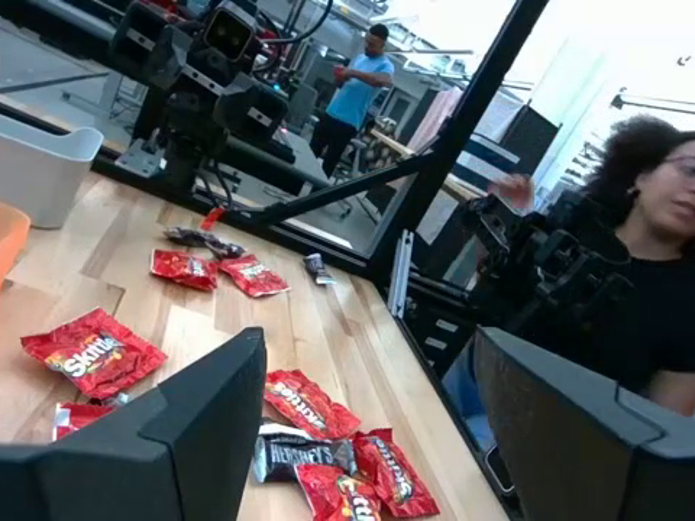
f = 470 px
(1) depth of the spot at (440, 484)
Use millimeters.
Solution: 404 mm.
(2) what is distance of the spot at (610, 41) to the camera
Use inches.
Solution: 126 in.
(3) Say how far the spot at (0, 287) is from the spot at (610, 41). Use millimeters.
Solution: 3797 mm.
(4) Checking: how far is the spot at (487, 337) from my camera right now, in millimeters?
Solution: 101 mm.
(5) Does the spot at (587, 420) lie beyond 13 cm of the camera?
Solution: No.
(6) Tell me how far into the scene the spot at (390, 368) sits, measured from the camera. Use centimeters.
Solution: 55 cm.
